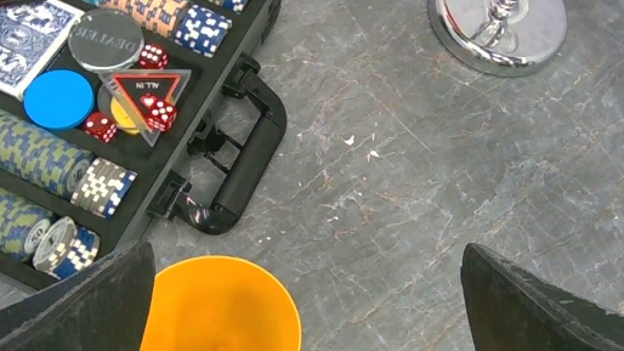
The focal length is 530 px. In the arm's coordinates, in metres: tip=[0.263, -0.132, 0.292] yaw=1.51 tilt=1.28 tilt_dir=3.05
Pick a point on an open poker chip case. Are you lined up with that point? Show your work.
Open poker chip case: pixel (75, 145)
Where the gripper would land, going straight down: (285, 325)
Error right in the picture ≈ -0.154 m
Error up in the picture ≈ 0.143 m
Picture right, in the arm's axes = (cos(yaw), sin(yaw)) = (cos(1.51), sin(1.51)) = (0.061, 0.998)
Picture up, in the arm's axes = (-sin(yaw), cos(yaw)) = (-0.998, 0.061)
Move = error right · picture right + error up · picture up = -0.154 · (0.061, 0.998) + 0.143 · (-0.998, 0.061) = (-0.152, -0.145) m
New position = tip + move = (0.263, -0.132) + (-0.152, -0.145) = (0.111, -0.277) m
Length of the move = √((-0.152)² + (-0.145)²) = 0.210 m
Lined up (within 0.02 m)? 0.210 ≥ 0.02, so no
